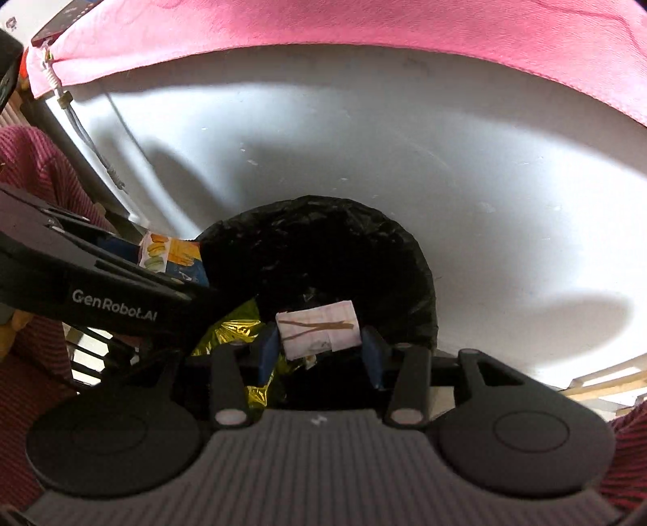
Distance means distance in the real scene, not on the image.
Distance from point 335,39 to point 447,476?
I get 168 millimeters.
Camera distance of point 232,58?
Point 232,58 sits about 209 millimeters away.
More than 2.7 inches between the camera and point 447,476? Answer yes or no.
No
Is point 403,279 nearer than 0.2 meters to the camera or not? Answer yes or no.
No
